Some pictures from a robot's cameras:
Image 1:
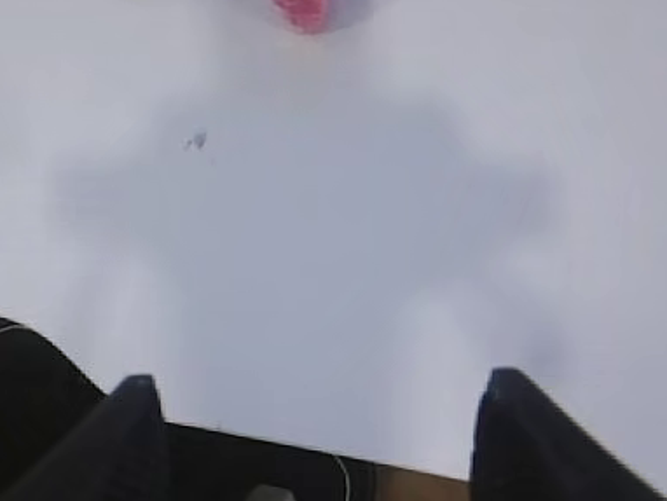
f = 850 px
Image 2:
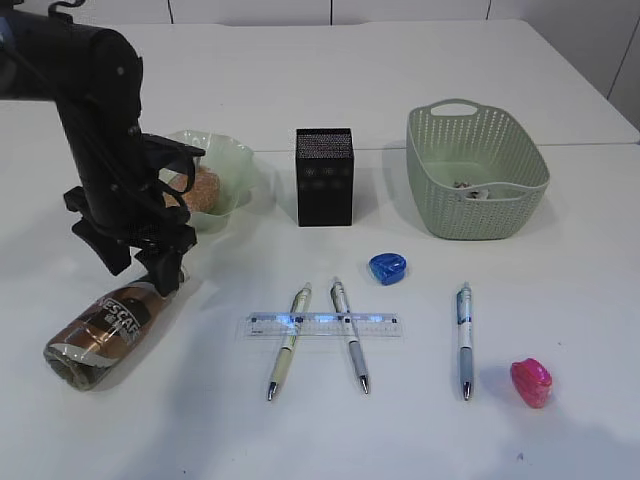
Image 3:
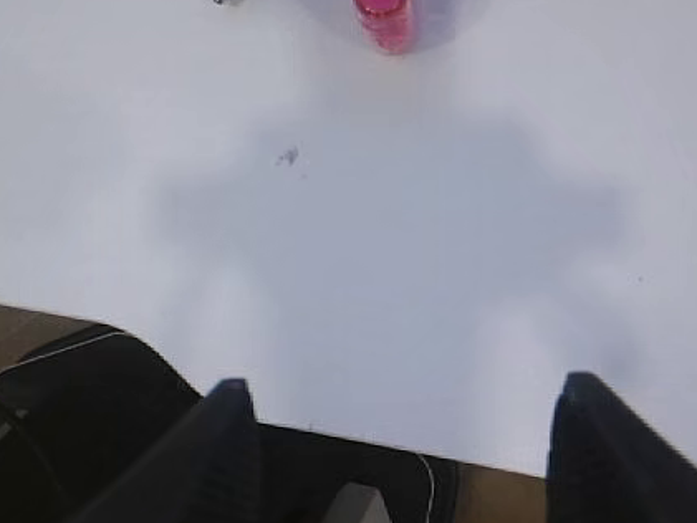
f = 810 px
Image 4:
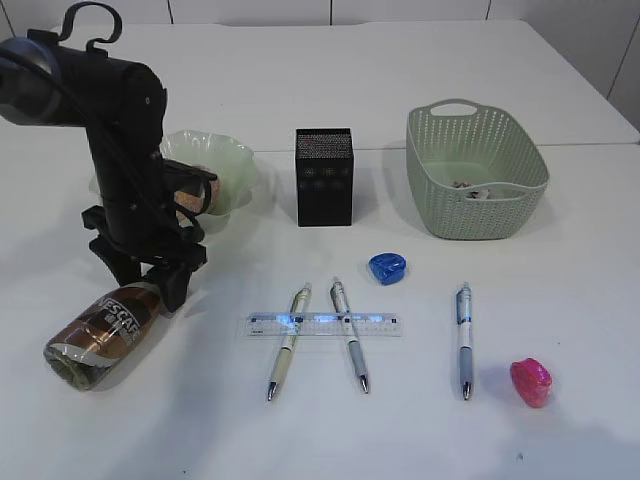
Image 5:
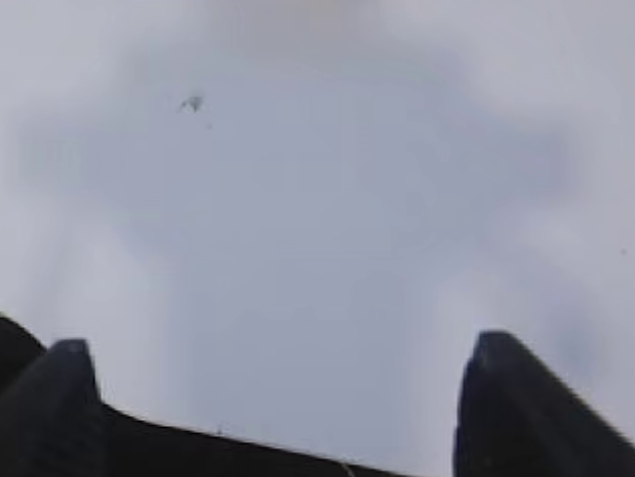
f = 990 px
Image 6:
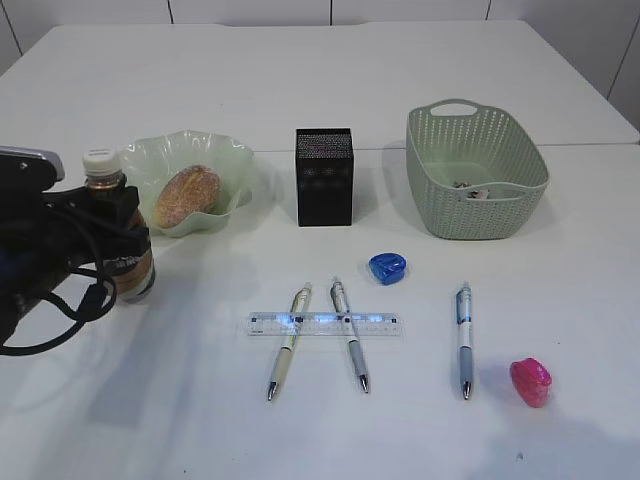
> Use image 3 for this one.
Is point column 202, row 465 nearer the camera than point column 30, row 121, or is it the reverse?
Point column 202, row 465
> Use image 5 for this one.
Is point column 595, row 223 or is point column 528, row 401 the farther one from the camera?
Point column 595, row 223
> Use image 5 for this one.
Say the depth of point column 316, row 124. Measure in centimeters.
Around 29.9 centimeters
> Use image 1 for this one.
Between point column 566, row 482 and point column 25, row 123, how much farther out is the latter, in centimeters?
Around 21.5 centimeters
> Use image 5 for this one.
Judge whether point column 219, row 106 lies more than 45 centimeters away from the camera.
No
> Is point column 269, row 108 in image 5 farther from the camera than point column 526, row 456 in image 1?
Yes
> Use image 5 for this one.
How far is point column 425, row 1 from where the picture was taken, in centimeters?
Around 29.6 centimeters
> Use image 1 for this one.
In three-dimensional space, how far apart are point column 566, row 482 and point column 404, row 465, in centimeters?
Around 20.9 centimeters
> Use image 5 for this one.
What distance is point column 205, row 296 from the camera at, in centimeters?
Around 30.2 centimeters
